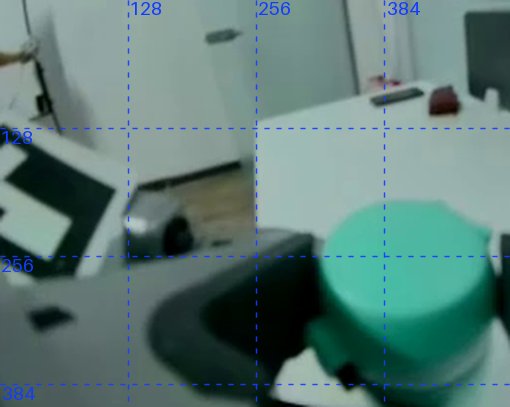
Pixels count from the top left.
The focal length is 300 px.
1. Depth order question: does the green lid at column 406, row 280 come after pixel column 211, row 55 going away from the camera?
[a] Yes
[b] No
b
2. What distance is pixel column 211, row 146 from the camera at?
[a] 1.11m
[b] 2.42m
b
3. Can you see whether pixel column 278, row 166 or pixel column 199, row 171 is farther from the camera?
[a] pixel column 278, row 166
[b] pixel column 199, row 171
b
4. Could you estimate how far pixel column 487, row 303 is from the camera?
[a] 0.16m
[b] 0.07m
b
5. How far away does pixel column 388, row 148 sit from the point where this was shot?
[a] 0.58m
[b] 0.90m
a
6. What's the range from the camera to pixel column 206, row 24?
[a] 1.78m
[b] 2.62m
a
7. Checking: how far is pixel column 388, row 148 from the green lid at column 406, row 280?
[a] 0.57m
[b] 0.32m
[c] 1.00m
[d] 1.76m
a
